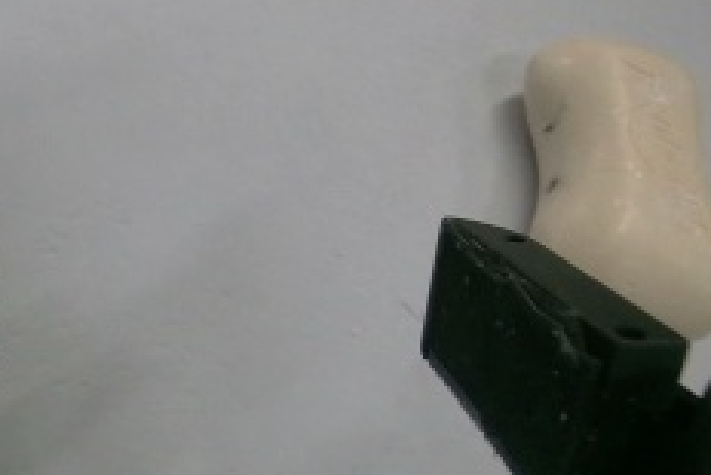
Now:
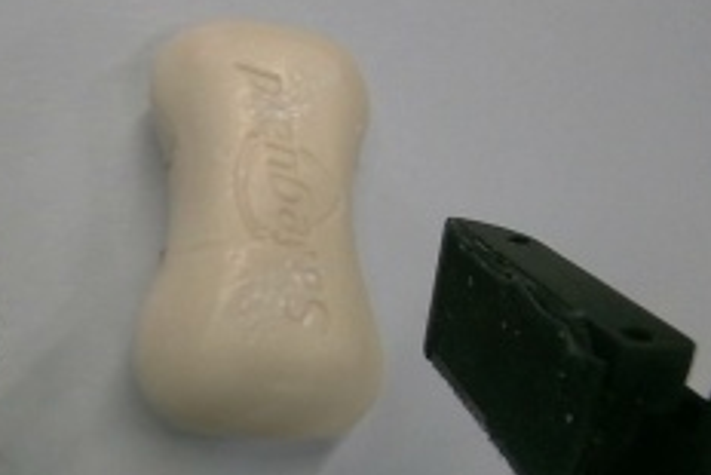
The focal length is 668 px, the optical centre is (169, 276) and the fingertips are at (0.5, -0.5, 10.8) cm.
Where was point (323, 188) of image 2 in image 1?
[691, 151]
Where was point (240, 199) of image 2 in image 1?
[636, 144]
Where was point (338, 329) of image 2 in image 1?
out of view
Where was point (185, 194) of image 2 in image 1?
[580, 140]
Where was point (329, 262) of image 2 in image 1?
[703, 199]
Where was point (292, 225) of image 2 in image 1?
[675, 169]
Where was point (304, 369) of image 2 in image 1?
[699, 263]
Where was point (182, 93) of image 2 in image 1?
[574, 74]
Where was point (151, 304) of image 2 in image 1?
[555, 210]
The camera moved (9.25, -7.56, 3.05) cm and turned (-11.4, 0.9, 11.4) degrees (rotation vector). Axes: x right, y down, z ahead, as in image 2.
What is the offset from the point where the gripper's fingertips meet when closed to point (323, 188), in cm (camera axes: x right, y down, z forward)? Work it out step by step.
In image 1: (691, 151)
Lens distortion: small
Corrected for the turn = (691, 151) rotated by (11.4, -0.9, -11.4) degrees = (662, -100)
Disparity in x = 662 - 323 = 339 px
Pixels from centre = 662 - 169 = 493 px
Depth = (focal length * move right - pixels from centre * move ahead) / disparity = (668 * 9.25 - 493 * 3.05) / 339 = (6179 - 1503.65) / 339 = 4675.35 / 339 = 13.8 cm
Right of the camera = (x - centre x) * depth / focal length = (323 - 169) * 13.8 / 668 = 3.2 cm
Down from the camera = (y - centre y) * depth / focal length = (188 - 276) * 13.8 / 668 = -1.8 cm
From the fingertips = (right, down, depth) - fingertips = (3.2, -1.8, 13.8) - (0.5, -0.5, 10.8) = (2.7, -1.3, 3.0) cm
Between the fingers? no
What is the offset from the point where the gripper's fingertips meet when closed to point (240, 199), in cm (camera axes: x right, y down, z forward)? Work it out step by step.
In image 1: (636, 144)
Lens distortion: small
Corrected for the turn = (636, 144) rotated by (11.4, -0.9, -11.4) degrees = (604, -96)
Disparity in x = 604 - 240 = 364 px
Pixels from centre = 604 - 169 = 435 px
Depth = (focal length * move right - pixels from centre * move ahead) / disparity = (668 * 9.25 - 435 * 3.05) / 364 = (6179 - 1326.75) / 364 = 4852.25 / 364 = 13.3 cm
Right of the camera = (x - centre x) * depth / focal length = (240 - 169) * 13.3 / 668 = 1.4 cm
Down from the camera = (y - centre y) * depth / focal length = (199 - 276) * 13.3 / 668 = -1.5 cm
From the fingertips = (right, down, depth) - fingertips = (1.4, -1.5, 13.3) - (0.5, -0.5, 10.8) = (0.9, -1.0, 2.5) cm
Between the fingers? no
